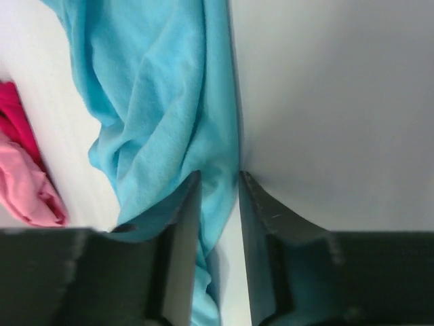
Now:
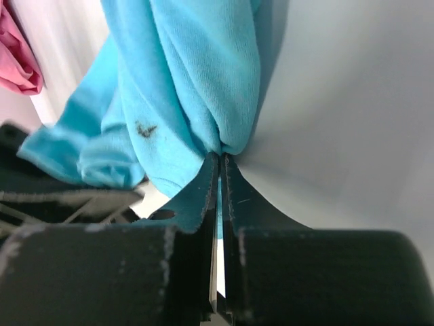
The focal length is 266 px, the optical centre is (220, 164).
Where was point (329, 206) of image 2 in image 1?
out of view
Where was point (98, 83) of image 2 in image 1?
hidden
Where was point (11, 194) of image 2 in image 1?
out of view
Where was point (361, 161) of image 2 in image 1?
out of view
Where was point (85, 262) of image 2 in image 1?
on the gripper
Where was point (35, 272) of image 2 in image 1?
out of view
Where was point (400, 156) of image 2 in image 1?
out of view
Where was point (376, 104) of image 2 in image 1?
out of view
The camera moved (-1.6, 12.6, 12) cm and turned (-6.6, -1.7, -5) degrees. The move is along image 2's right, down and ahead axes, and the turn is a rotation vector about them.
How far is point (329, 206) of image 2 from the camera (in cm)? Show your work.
Match in image 1: out of view, so can't triangulate
Depth ≈ 11.5 cm
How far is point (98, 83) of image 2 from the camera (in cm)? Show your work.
Match in image 1: hidden, so can't triangulate
Depth ≈ 19.7 cm
